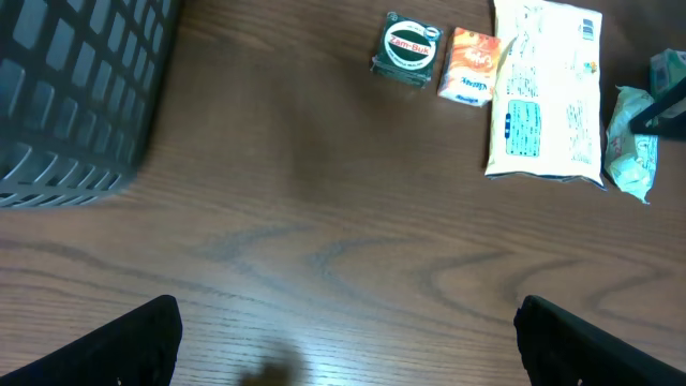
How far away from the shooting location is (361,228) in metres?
0.356

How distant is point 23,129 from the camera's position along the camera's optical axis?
0.565 ft

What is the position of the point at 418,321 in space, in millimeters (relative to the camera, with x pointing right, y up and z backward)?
(74, -129, -351)

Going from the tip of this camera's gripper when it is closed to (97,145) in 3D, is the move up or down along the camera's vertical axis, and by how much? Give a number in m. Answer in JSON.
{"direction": "up", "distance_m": 0.067}

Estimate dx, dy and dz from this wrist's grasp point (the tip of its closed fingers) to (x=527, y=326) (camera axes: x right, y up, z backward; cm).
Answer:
(4.8, 0.0, 0.7)

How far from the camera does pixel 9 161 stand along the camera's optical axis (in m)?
0.173

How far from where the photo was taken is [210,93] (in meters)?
0.356

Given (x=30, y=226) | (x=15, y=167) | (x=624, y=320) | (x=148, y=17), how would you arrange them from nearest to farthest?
(x=15, y=167)
(x=148, y=17)
(x=30, y=226)
(x=624, y=320)

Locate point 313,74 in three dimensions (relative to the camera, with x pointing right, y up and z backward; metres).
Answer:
(-0.034, 0.128, -0.372)

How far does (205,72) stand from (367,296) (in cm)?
28.3

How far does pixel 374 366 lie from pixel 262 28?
368 millimetres

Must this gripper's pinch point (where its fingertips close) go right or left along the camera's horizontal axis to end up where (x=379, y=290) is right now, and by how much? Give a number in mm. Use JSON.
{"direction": "right", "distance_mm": 35}

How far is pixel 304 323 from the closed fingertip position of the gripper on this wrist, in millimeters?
263

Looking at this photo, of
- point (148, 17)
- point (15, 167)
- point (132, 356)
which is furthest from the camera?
point (148, 17)

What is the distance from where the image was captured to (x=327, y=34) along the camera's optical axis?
38.0 cm

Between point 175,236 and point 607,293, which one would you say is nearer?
point 175,236

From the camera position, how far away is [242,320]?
1.089ft

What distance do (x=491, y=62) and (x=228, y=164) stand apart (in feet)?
0.960

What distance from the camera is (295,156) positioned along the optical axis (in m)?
0.358

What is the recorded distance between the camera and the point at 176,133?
0.347m

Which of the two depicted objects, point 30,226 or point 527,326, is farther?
point 30,226

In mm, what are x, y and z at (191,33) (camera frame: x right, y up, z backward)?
(-162, 168, -363)

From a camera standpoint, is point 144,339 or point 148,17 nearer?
point 144,339

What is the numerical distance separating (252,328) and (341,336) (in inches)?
3.39

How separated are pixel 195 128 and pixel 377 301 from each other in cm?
25.4

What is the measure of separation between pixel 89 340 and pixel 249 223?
27.8cm

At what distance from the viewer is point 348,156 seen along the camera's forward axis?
36.5cm
